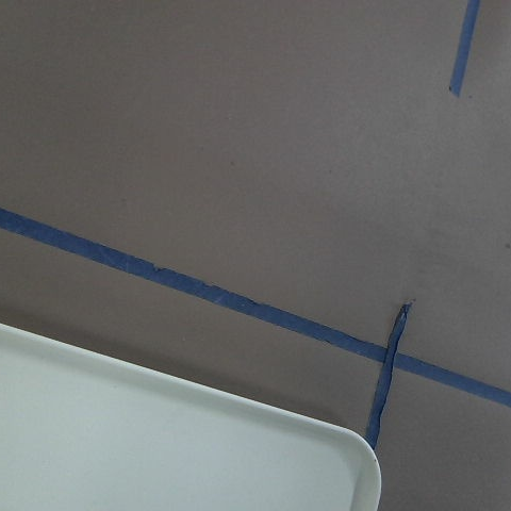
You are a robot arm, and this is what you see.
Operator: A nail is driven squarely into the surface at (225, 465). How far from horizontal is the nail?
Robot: 90°.
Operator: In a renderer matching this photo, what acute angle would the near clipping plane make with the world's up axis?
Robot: 69°.
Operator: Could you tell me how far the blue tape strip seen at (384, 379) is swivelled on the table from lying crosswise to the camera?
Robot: 72°.
